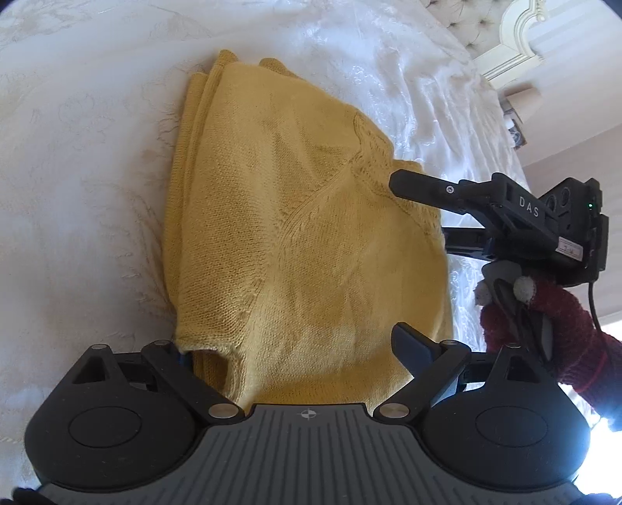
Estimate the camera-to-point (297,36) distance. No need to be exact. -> 219 mm
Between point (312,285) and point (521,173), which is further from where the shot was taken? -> point (521,173)
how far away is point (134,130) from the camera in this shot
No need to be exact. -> 115 mm
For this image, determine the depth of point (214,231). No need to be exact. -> 107 mm
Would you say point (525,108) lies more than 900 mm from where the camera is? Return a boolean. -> true
